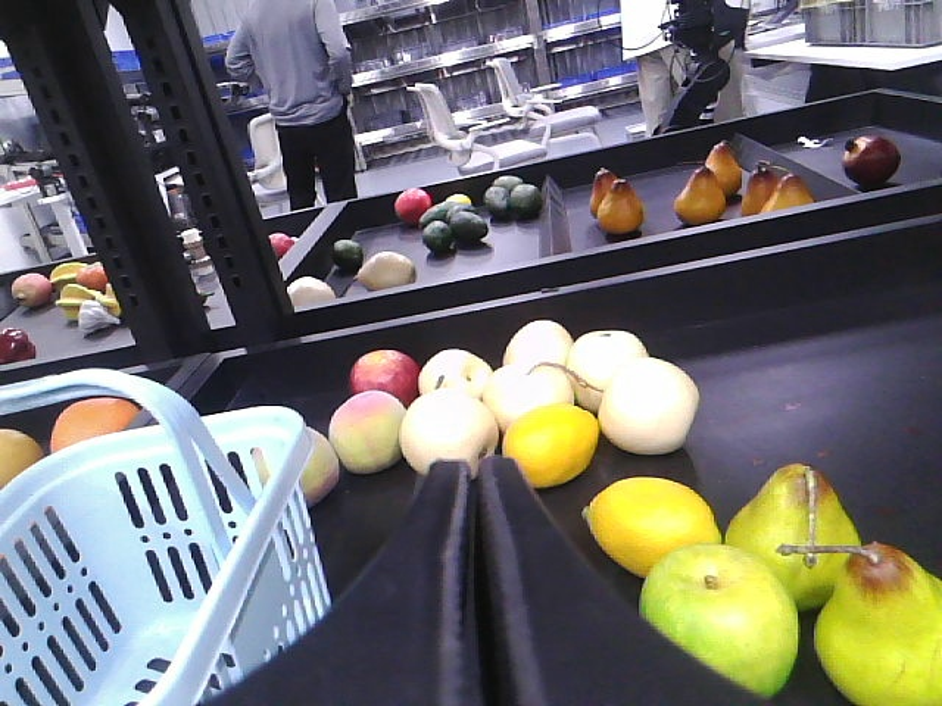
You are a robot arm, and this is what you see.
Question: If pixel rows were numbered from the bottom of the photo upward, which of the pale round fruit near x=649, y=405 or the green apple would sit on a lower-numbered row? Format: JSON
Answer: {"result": "the green apple"}

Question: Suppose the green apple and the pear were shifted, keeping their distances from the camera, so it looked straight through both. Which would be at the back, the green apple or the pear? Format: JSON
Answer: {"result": "the pear"}

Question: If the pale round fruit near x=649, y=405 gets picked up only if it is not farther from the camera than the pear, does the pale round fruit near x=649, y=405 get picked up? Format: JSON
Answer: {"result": "yes"}

